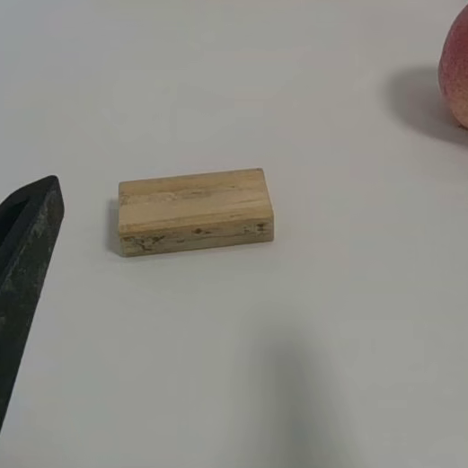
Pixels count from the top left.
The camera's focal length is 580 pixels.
Query: I'm wondering whether the wooden block located at x=188, y=212 is less wide than 5.3 cm.
Result: yep
Query: Depth reading at the wooden block located at x=188, y=212? Answer in a sentence.
Result: The wooden block located at x=188, y=212 has a depth from the camera of 22.9 cm.
Query: What's the end-to-end length of the wooden block located at x=188, y=212? Answer in a sentence.
Result: At full length, the wooden block located at x=188, y=212 measures close to 6.0 cm.
